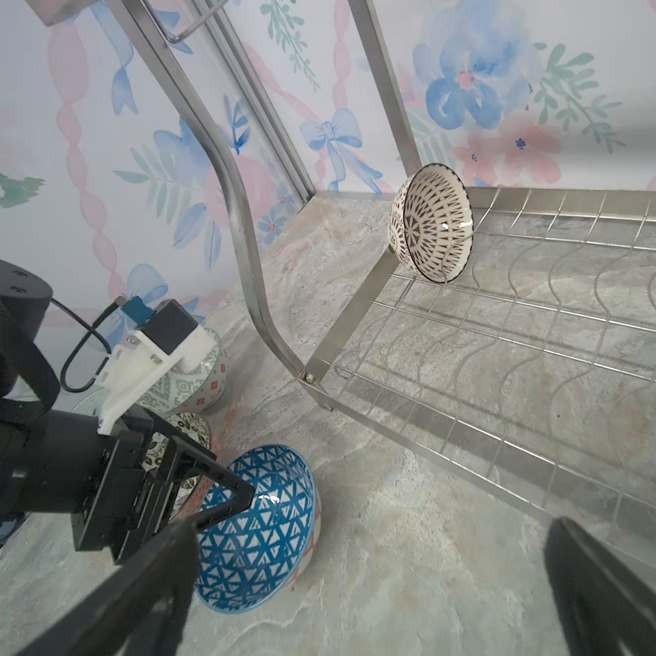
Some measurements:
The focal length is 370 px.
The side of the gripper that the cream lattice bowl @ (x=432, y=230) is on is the right.
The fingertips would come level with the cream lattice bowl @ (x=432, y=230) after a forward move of 37.3 cm.
